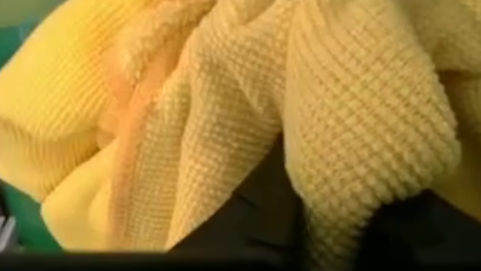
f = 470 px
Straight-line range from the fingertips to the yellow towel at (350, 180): 3.9 centimeters.
